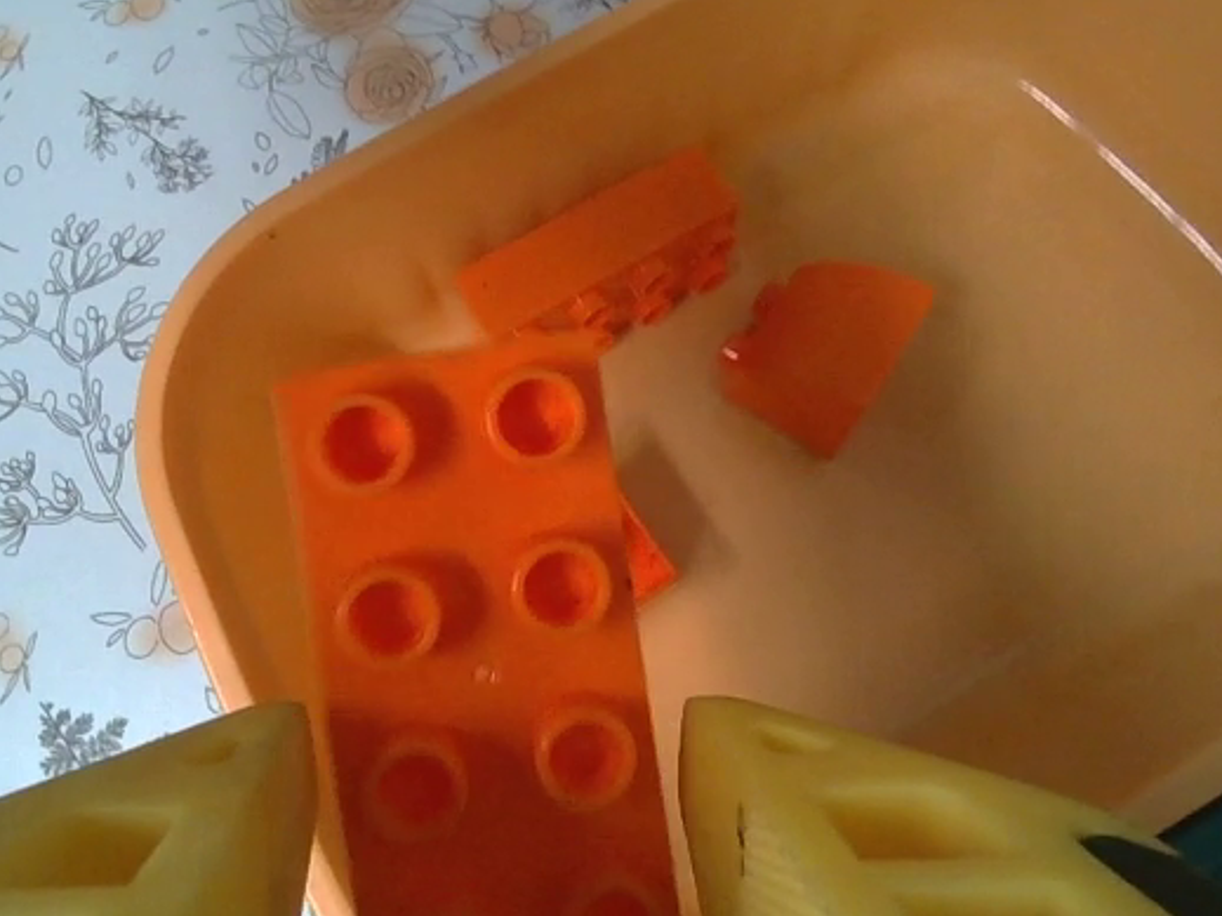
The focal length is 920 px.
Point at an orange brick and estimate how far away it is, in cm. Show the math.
Pixel: (476, 582)
Edges: (321, 678), (636, 639)
Apparent size = sqrt((636 - 321)^2 + (678 - 639)^2) = 317 px
Actual size ≈ 3.1 cm
Distance from the camera = focal length * actual size / apparent size = 920 * 3.1 / 317 = 9.0 cm
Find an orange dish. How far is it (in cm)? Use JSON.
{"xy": [210, 382], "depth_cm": 18.2}
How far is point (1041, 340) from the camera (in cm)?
21.4
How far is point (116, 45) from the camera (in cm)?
28.5
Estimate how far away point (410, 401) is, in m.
0.093
